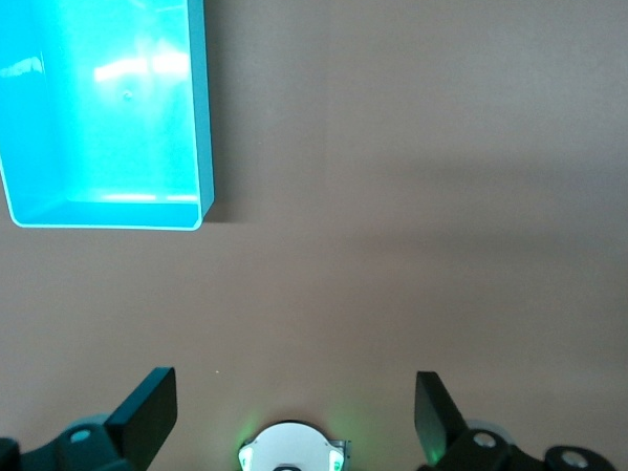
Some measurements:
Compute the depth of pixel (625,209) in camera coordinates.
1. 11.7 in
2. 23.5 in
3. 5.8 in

2

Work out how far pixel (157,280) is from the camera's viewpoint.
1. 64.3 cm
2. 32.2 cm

1

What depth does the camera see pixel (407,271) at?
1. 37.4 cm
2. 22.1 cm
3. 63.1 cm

3

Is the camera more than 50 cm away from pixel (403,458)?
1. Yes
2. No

1

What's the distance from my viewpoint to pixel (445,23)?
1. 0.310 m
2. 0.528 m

2

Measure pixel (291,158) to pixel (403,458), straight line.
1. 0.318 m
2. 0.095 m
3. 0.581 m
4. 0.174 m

3

